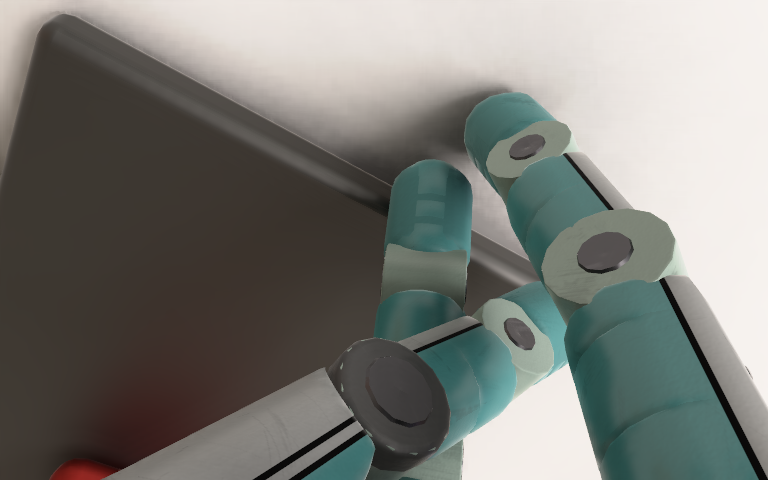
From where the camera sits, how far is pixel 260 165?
0.442 ft

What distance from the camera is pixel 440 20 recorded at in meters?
0.13

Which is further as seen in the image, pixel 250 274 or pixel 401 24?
pixel 250 274

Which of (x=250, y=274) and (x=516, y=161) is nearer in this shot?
(x=516, y=161)

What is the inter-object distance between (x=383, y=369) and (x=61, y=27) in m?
0.09

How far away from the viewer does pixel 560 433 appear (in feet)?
0.69

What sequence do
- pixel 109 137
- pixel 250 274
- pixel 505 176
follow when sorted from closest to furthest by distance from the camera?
pixel 505 176
pixel 109 137
pixel 250 274

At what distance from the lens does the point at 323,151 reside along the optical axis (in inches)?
5.56

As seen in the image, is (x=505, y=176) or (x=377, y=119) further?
(x=377, y=119)

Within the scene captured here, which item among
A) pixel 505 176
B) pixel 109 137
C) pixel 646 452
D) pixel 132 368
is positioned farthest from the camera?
pixel 132 368

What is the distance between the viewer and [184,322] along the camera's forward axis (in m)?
0.17

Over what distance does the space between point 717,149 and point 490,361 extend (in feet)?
0.28

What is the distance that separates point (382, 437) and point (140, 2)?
4.01 inches

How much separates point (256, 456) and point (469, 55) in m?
0.10

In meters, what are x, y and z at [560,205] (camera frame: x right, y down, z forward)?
(0.027, -0.005, 0.093)

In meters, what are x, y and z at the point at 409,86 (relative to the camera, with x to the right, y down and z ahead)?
(0.006, -0.034, 0.135)

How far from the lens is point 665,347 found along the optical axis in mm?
67

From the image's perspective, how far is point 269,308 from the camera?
162 mm

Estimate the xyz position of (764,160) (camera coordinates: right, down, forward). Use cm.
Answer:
(8.8, -1.8, 14.3)

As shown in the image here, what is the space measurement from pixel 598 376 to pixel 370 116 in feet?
0.28

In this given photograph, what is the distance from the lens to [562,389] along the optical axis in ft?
0.64

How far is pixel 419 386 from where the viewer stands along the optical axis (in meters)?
0.08
